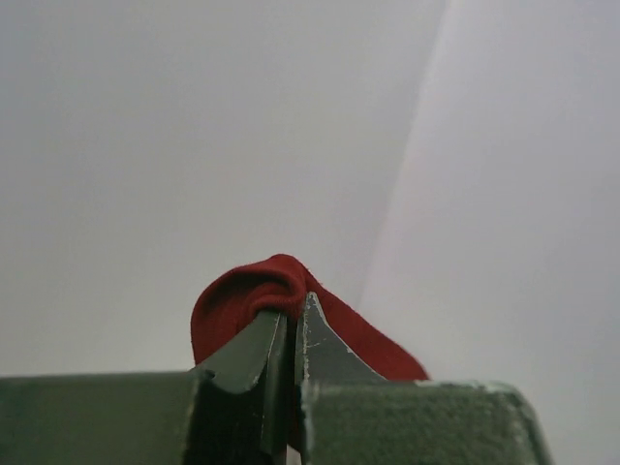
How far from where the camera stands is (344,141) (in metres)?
0.72

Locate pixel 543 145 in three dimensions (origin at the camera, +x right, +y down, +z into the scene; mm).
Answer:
(401, -158, 658)

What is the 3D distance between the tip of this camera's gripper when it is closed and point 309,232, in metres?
0.60

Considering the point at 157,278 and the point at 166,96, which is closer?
the point at 166,96

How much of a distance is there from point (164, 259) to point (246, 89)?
0.910 ft

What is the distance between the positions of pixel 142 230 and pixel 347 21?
0.48 m

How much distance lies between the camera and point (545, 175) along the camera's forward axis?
2.163 feet

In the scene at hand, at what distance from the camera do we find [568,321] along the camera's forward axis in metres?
0.66

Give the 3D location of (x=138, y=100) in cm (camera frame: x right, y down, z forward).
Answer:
(-22.7, -17.2, 47.6)

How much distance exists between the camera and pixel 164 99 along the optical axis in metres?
0.49

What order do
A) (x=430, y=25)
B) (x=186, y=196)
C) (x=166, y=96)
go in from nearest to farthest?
(x=166, y=96), (x=186, y=196), (x=430, y=25)

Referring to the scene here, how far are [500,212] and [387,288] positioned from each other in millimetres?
338

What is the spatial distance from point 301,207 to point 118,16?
39.3 centimetres

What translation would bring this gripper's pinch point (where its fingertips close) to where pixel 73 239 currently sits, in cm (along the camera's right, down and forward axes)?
(-28.6, -2.0, 30.4)

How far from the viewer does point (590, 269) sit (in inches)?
24.71

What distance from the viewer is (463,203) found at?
2.527ft

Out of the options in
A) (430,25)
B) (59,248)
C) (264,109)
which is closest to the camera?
(59,248)

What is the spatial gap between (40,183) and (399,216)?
690mm

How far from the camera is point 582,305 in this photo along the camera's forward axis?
640 millimetres

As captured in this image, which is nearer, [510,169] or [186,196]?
[186,196]

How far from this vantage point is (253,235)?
0.65 meters

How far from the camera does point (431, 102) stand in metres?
0.80

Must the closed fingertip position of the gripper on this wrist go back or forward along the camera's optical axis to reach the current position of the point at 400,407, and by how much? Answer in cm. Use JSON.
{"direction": "back", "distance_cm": 11.6}

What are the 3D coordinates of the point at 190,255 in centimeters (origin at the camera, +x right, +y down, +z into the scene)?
(-19.1, 3.0, 57.2)

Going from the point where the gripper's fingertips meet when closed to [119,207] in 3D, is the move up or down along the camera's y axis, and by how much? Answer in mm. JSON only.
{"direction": "up", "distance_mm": 60}

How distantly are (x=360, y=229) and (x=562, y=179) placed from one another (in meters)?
0.40

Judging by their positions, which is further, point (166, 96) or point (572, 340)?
point (572, 340)
